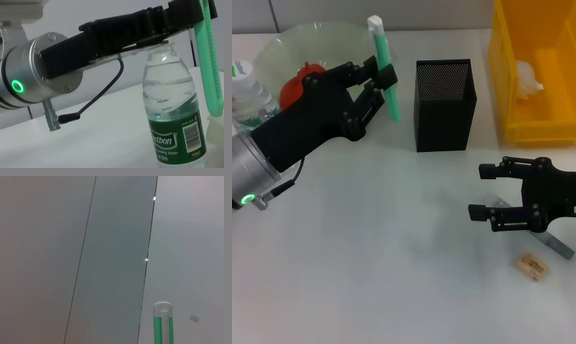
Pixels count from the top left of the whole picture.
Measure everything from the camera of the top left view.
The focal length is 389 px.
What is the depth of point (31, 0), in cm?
36.4
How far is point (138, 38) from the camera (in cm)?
28.8
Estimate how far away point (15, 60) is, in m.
0.338
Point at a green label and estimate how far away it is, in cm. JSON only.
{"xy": [174, 121], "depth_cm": 41.8}
